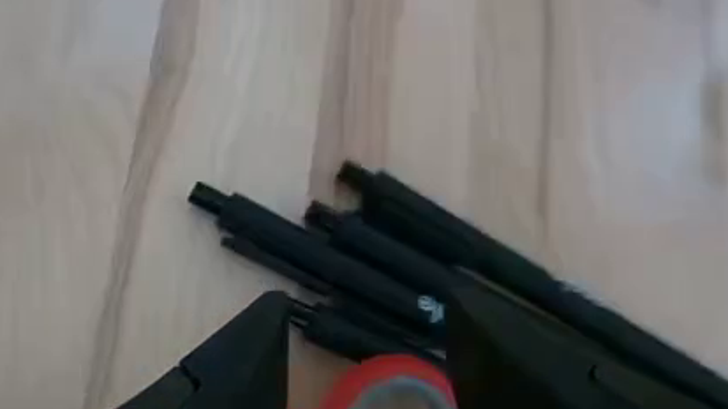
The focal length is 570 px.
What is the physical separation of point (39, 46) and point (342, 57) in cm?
8.2

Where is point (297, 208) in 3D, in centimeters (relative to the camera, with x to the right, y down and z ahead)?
(-1.8, 0.1, 15.1)

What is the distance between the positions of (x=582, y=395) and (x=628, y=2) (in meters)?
0.18

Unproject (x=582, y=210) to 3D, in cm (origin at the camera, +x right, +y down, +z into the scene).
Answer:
(6.5, 0.2, 17.8)

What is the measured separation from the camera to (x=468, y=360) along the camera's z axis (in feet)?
0.31

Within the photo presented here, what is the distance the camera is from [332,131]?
159mm

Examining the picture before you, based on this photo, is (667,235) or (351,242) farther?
(667,235)

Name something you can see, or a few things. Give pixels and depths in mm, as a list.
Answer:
- pens (448, 267): 154 mm

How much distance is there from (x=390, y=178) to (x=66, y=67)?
90 mm

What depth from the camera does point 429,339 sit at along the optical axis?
14.4 centimetres

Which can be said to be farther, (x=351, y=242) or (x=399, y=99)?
(x=399, y=99)

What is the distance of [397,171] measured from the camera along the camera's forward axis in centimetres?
16.2

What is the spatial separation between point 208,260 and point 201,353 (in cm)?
6.7

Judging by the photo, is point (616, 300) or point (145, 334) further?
point (616, 300)

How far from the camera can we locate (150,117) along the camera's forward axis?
14.4 centimetres

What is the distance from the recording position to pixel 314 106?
6.28 inches

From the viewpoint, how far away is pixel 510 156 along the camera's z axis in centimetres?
17.5

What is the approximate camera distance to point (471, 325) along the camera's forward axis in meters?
0.09
